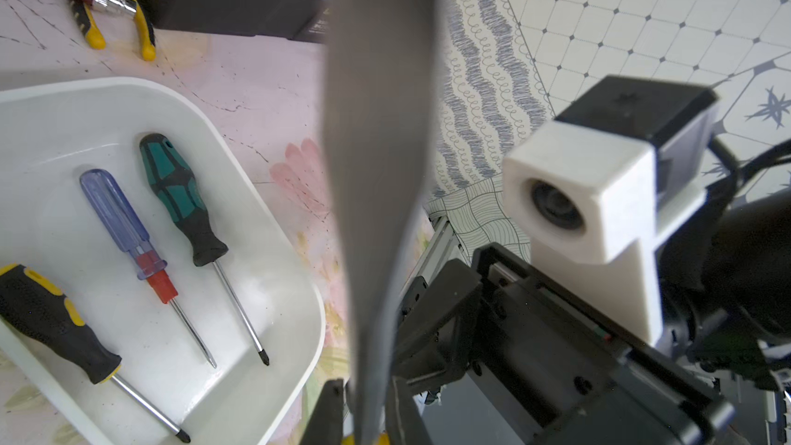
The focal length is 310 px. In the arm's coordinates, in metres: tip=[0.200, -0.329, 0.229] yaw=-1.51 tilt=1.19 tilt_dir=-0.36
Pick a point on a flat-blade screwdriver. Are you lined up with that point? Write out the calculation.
Flat-blade screwdriver: pixel (101, 189)
Going straight down, the gripper lands at: (151, 412)
Gap right in the image ≈ -0.079 m
Gap up in the image ≈ 0.129 m
Image right, in the arm's axes = (cos(yaw), sin(yaw)) = (cos(-1.51), sin(-1.51)) = (0.061, -0.998)
Image up, in the arm's axes = (-sin(yaw), cos(yaw)) = (0.998, 0.061)
Move = gap right × image right + gap up × image up = -0.079 × (0.061, -0.998) + 0.129 × (0.998, 0.061) = (0.124, 0.087) m
Goal = tip + move = (0.200, -0.329) + (0.124, 0.087) = (0.324, -0.242) m
Distance to move = √(0.124² + 0.087²) = 0.151 m
Lined up (within 0.02 m)? 0.151 ≥ 0.02, so no
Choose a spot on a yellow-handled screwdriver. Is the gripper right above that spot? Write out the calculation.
Yellow-handled screwdriver: pixel (27, 300)
Going straight down, the gripper lands at: (151, 412)
Gap right in the image ≈ -0.087 m
Gap up in the image ≈ 0.049 m
Image right, in the arm's axes = (cos(yaw), sin(yaw)) = (cos(-1.51), sin(-1.51)) = (0.061, -0.998)
Image up, in the arm's axes = (-sin(yaw), cos(yaw)) = (0.998, 0.061)
Move = gap right × image right + gap up × image up = -0.087 × (0.061, -0.998) + 0.049 × (0.998, 0.061) = (0.044, 0.090) m
Goal = tip + move = (0.200, -0.329) + (0.044, 0.090) = (0.244, -0.239) m
Distance to move = √(0.044² + 0.090²) = 0.100 m
Lined up (within 0.02 m)? 0.100 ≥ 0.02, so no
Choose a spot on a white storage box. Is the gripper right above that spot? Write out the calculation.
White storage box: pixel (11, 147)
Going straight down, the gripper lands at: (151, 412)
Gap right in the image ≈ -0.127 m
Gap up in the image ≈ 0.131 m
Image right, in the arm's axes = (cos(yaw), sin(yaw)) = (cos(-1.51), sin(-1.51)) = (0.061, -0.998)
Image up, in the arm's axes = (-sin(yaw), cos(yaw)) = (0.998, 0.061)
Move = gap right × image right + gap up × image up = -0.127 × (0.061, -0.998) + 0.131 × (0.998, 0.061) = (0.123, 0.135) m
Goal = tip + move = (0.200, -0.329) + (0.123, 0.135) = (0.323, -0.194) m
Distance to move = √(0.123² + 0.135²) = 0.183 m
Lined up (within 0.02 m)? 0.183 ≥ 0.02, so no
